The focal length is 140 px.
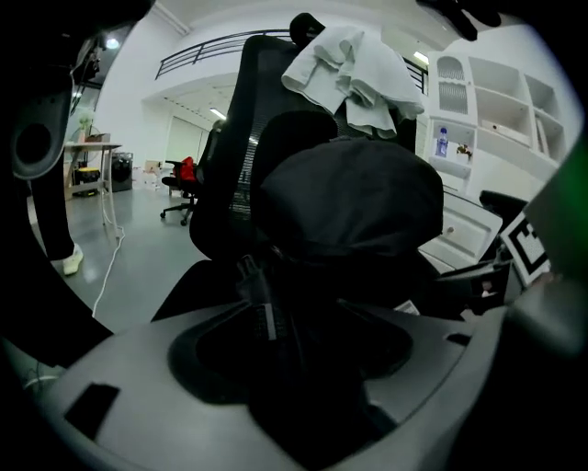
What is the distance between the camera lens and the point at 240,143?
7.04 inches

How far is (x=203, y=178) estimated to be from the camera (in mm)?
1196

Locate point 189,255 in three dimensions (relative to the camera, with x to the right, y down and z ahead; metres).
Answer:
(-0.734, 0.151, 0.831)

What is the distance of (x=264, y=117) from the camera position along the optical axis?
7.34 inches

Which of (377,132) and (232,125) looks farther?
(377,132)

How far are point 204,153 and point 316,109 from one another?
1.42m

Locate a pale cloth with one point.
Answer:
(349, 69)

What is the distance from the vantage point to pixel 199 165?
1153 millimetres

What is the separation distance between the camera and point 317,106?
0.645 ft

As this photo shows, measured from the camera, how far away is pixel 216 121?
1060 mm

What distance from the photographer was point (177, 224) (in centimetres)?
121.1

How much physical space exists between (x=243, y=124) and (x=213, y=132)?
54.18 inches

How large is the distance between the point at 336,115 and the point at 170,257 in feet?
3.76

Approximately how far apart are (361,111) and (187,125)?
225.69 inches

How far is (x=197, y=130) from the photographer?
3.53 m

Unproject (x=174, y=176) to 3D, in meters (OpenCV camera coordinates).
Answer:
(-1.247, -0.601, 1.105)
